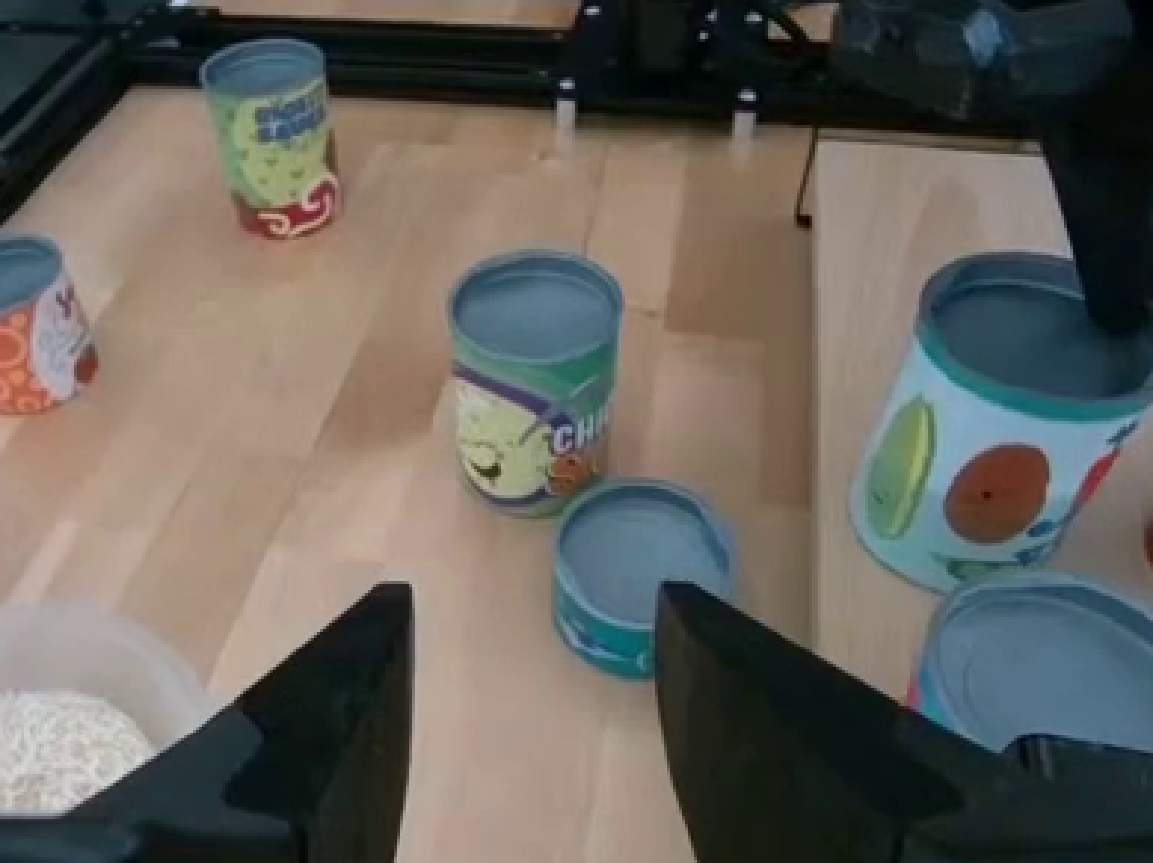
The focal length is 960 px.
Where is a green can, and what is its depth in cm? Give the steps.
Position in the image: (535, 306)
Opposite edges: (535, 250), (535, 514)
Apparent span = 514 - 250 = 264 px
Physical span ≈ 10.3 cm
Depth = focal length × physical span / apparent span = 960 × 10.3 / 264 = 37.5 cm
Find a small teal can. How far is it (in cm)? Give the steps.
Position in the image: (647, 535)
Opposite edges: (562, 635), (701, 502)
Apparent span = √((701 - 562)² + (635 - 502)²) = 192 px
Physical span ≈ 7.0 cm
Depth = focal length × physical span / apparent span = 960 × 7.0 / 192 = 35.0 cm
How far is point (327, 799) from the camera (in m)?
0.06
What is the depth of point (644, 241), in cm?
50.9
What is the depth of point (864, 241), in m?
0.43
